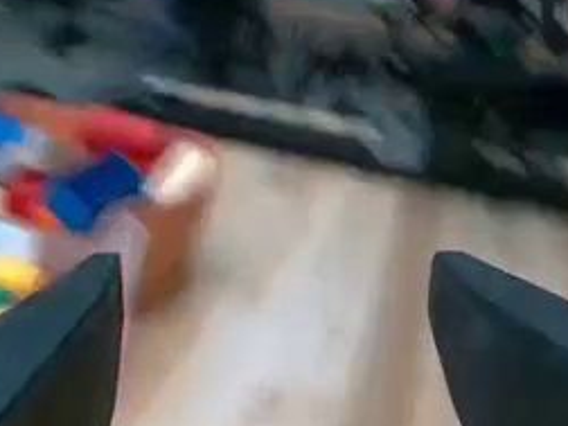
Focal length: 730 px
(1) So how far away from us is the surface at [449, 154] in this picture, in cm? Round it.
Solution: 74 centimetres
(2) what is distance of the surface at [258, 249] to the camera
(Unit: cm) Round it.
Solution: 53 centimetres
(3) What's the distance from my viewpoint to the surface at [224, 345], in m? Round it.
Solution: 0.42 metres
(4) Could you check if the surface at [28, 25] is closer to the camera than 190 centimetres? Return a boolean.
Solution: false
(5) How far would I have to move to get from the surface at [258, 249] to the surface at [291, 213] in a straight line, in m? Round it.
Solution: 0.08 metres
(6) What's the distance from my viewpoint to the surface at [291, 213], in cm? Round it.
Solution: 60 centimetres
